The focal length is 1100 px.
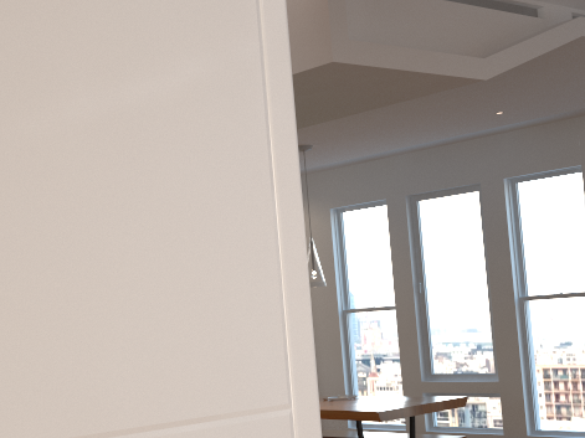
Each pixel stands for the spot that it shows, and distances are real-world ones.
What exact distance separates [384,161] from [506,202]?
4.63 feet

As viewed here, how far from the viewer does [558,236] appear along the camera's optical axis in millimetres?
8975

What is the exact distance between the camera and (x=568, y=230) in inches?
351

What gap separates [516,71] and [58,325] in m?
5.24

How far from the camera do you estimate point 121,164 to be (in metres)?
0.79

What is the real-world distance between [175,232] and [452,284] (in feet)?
29.7

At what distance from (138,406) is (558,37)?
14.6ft

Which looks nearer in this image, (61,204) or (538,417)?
(61,204)

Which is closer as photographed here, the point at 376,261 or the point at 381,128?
the point at 381,128

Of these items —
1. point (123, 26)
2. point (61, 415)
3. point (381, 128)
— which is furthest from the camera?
point (381, 128)

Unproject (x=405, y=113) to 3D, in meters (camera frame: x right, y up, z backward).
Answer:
(0.68, 0.64, -6.74)

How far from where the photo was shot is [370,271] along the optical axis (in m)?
10.5

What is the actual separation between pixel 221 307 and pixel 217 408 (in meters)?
0.08

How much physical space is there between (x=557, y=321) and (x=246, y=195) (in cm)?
840

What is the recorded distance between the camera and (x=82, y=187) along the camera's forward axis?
76 cm

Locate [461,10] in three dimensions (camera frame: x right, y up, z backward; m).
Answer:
(0.71, 0.88, -4.70)

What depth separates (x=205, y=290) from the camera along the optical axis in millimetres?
826

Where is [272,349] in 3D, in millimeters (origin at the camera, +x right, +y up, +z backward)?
(-16, -103, -864)

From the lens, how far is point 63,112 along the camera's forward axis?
0.76 metres

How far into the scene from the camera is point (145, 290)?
0.79 metres

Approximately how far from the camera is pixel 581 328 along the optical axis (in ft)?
28.8

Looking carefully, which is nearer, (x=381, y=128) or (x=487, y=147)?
(x=381, y=128)

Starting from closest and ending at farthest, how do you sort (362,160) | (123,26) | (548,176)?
(123,26)
(548,176)
(362,160)
